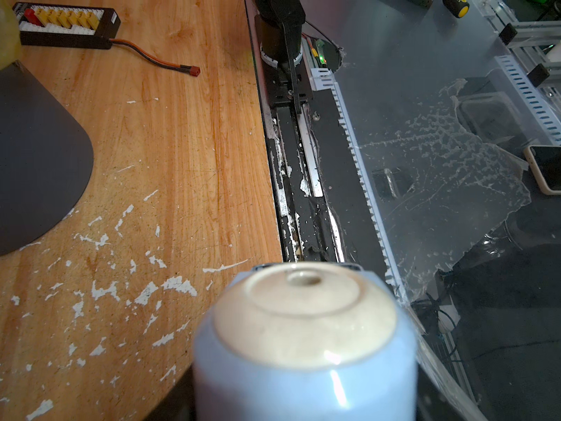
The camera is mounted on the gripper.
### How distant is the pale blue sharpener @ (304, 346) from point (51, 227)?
341 mm

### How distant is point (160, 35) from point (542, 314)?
657 mm

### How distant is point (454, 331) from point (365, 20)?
510 mm

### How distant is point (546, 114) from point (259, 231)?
522 mm

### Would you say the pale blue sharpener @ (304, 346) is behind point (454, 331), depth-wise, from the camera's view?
no

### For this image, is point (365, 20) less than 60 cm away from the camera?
yes

